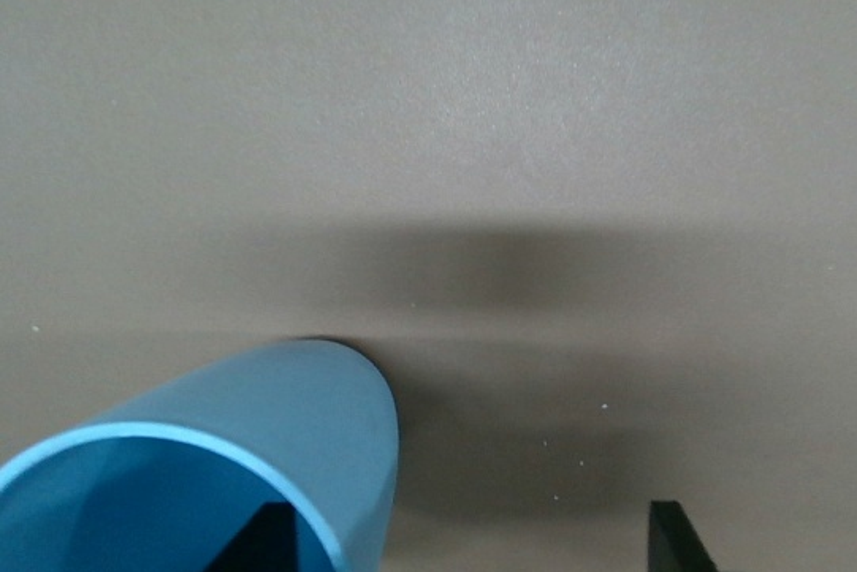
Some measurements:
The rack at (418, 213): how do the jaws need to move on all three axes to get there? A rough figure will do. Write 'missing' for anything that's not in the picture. missing
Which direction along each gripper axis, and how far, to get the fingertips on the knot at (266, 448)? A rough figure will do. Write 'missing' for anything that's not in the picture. missing
